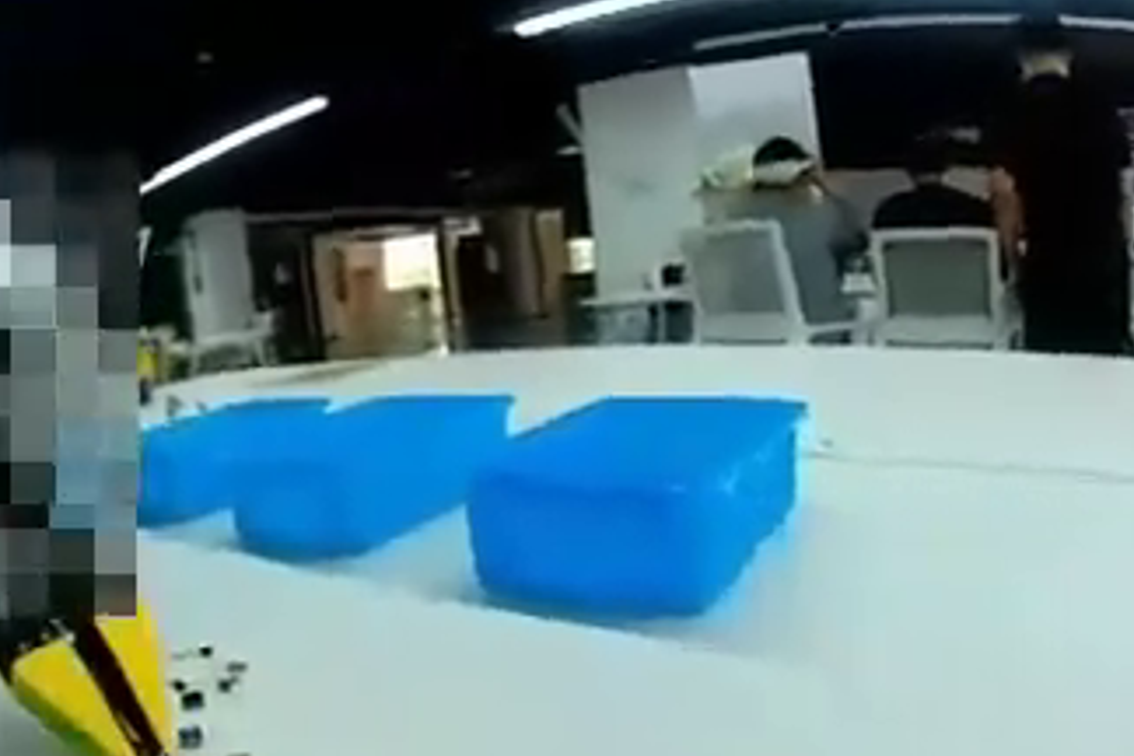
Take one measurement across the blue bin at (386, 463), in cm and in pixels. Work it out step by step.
Actual size ≈ 18.9 cm
Edges: (238, 537), (510, 401)
Size in pixels = √((510 - 238)² + (537 - 401)²) = 304 px
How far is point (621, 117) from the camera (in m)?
4.65
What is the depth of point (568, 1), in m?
3.39
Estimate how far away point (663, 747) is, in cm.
19.8
